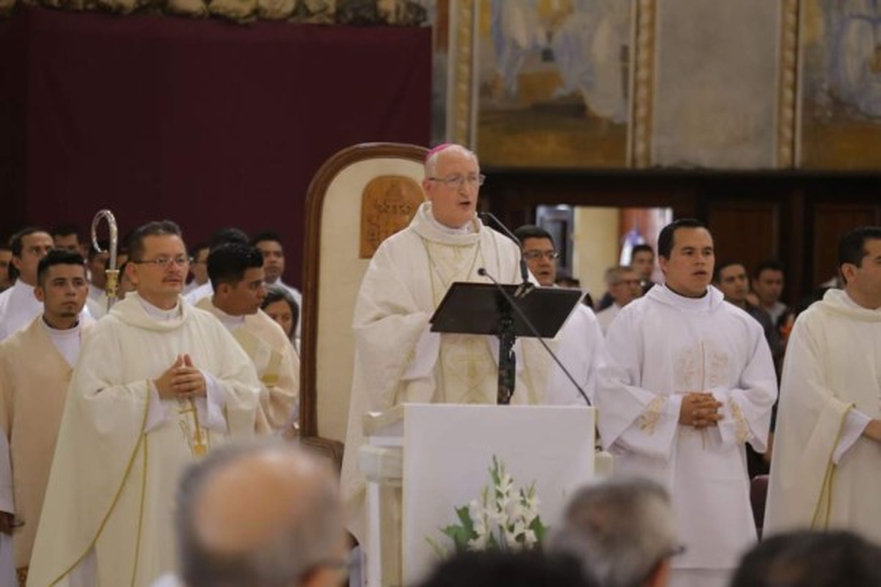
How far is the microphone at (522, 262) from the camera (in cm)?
1364.5
